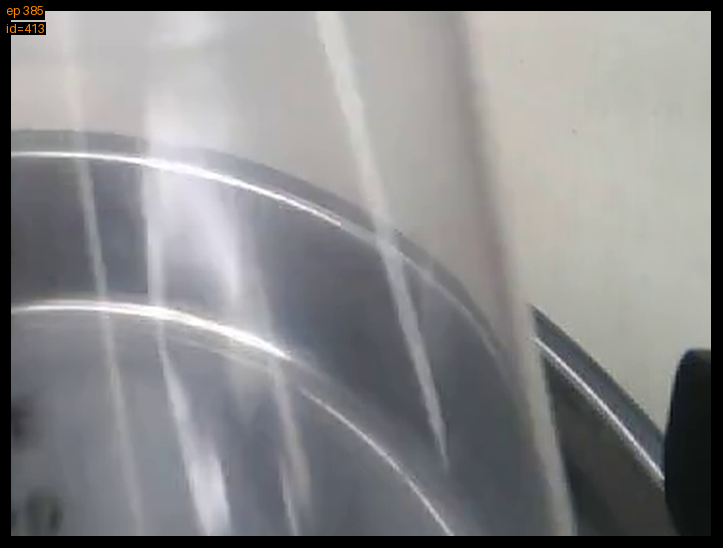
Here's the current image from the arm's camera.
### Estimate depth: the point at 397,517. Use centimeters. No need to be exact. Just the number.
20

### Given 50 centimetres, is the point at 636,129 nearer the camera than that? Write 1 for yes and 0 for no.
1

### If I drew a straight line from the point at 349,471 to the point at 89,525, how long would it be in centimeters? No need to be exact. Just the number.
5

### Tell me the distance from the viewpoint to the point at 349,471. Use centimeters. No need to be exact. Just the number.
21

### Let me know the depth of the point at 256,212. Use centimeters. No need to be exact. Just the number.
22

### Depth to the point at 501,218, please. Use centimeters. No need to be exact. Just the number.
27

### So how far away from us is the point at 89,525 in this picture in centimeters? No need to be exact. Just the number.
19

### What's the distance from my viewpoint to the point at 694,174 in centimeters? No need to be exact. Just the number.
31

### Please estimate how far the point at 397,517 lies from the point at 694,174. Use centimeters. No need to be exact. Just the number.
16

